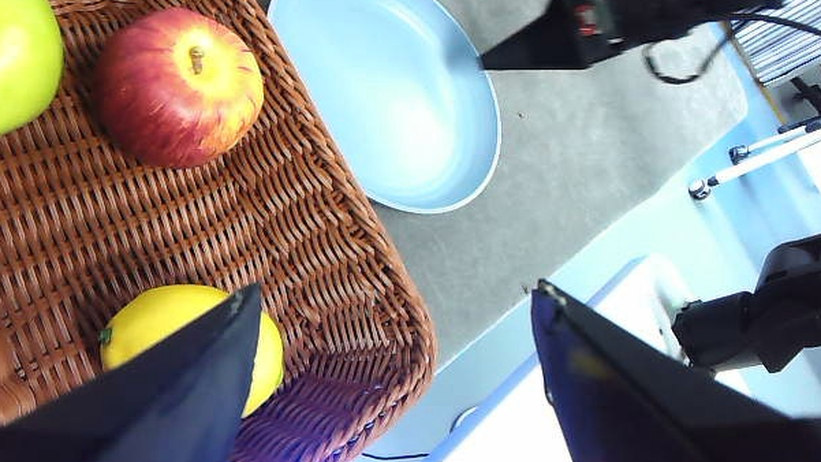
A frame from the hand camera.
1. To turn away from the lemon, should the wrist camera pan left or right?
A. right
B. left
A. right
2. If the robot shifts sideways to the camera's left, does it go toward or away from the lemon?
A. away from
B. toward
B. toward
